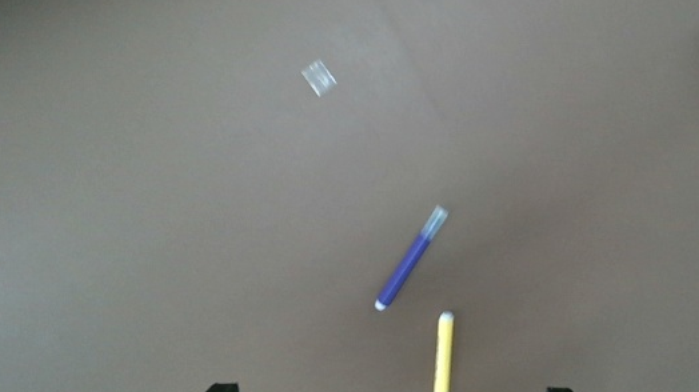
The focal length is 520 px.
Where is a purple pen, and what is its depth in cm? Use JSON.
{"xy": [418, 247], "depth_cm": 57.7}
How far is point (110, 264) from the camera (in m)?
0.56
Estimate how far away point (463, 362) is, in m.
0.60
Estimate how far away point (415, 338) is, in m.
0.60
